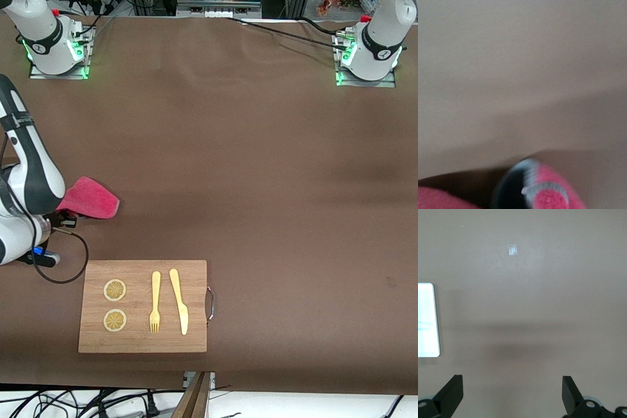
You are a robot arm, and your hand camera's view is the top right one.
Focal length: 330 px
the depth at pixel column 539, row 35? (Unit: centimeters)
Pixel column 539, row 35 sits about 18 centimeters away.

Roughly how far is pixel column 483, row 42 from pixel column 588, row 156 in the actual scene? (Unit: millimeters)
Looks like 101 millimeters.

